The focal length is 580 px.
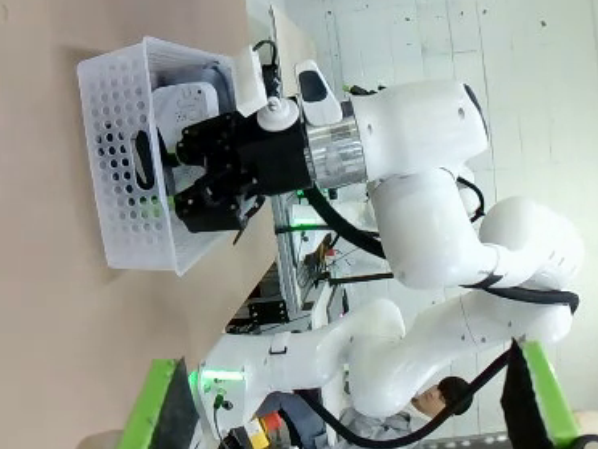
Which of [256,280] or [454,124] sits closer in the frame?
[454,124]

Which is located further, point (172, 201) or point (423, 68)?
point (423, 68)

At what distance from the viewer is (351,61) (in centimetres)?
406.1

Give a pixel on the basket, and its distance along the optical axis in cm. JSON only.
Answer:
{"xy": [129, 181], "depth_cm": 51.0}

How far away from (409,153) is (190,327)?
0.381 m

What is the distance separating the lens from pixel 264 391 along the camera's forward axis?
3.718 feet

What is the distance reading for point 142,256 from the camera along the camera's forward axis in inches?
20.63

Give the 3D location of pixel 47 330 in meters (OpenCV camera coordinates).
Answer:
(-0.201, 0.085, 0.431)

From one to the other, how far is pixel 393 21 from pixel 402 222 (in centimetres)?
371.1

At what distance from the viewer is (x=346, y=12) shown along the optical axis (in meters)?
3.991

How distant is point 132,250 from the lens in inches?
20.71

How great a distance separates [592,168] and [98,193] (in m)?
3.892

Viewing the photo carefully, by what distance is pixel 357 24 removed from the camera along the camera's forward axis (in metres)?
3.992

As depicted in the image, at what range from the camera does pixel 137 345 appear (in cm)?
58.7

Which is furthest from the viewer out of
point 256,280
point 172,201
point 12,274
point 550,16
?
point 550,16

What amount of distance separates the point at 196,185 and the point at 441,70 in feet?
12.106

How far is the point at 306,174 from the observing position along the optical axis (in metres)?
0.523

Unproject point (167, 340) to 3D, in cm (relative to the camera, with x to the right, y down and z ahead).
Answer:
(-15.4, 13.6, 66.2)
